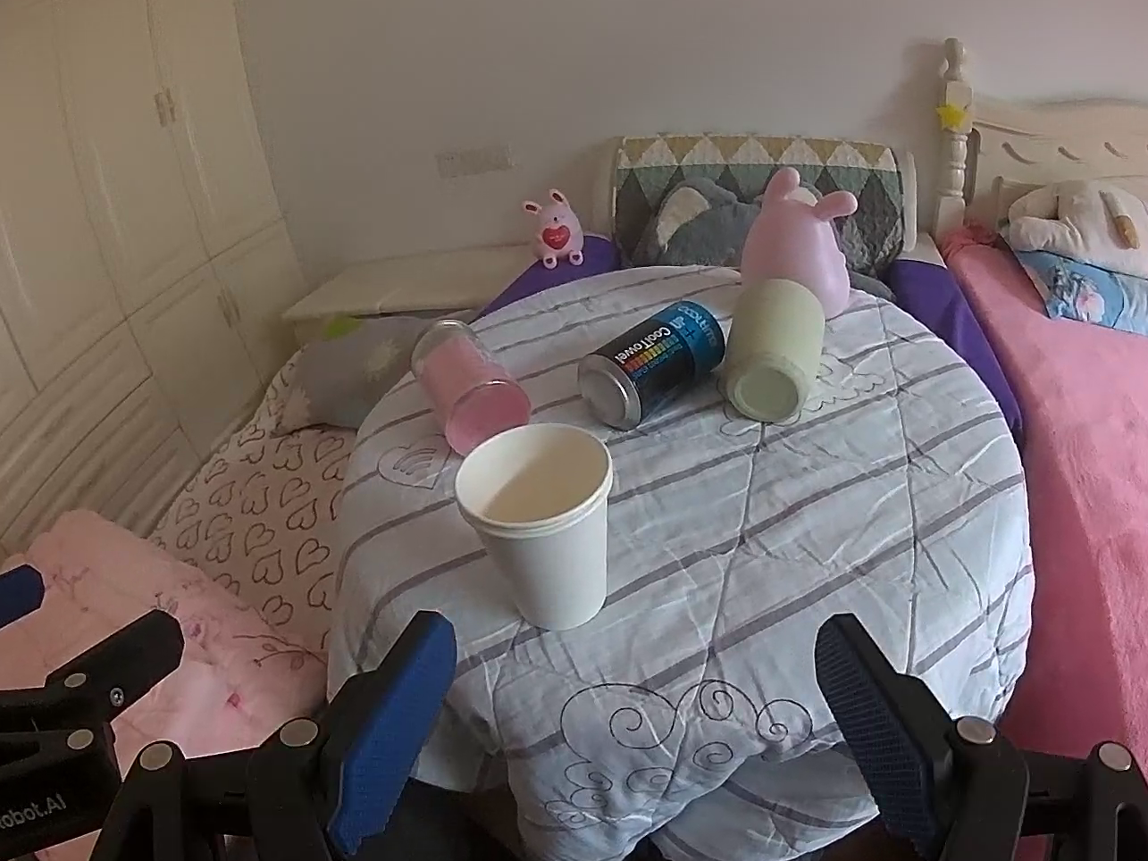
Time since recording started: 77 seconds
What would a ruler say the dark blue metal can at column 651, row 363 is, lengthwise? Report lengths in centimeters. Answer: 12.4
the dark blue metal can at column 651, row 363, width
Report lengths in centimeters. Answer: 5.9
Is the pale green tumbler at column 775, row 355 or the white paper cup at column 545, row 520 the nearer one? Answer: white paper cup
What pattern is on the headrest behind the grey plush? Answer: Diamonds and triangles
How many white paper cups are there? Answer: There is one white paper cup.
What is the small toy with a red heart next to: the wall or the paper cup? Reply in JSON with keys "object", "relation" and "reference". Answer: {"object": "small toy with a red heart", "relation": "next to", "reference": "wall"}
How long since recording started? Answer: 77 seconds
